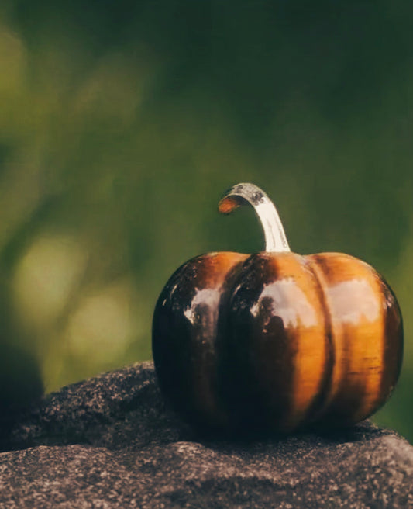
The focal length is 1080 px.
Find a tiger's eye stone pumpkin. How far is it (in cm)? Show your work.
Pixel: (276, 337)
Opposite edges: (153, 330), (401, 342)
Size in the image = √((401 − 153)² + (342 − 330)²) = 248 px
Physical size ≈ 3.7 cm
Distance = focal length × physical size / size in the image = 1080 × 3.7 / 248 = 16.1 cm
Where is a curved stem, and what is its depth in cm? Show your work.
Pixel: (261, 212)
Opposite edges: (232, 187), (289, 250)
Size in the image = √((289 − 232)² + (250 − 187)²) = 85 px
Physical size ≈ 1.4 cm
Distance = focal length × physical size / size in the image = 1080 × 1.4 / 85 = 17.8 cm
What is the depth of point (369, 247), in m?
0.218
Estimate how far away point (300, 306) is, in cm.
15.6
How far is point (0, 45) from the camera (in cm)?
20.8
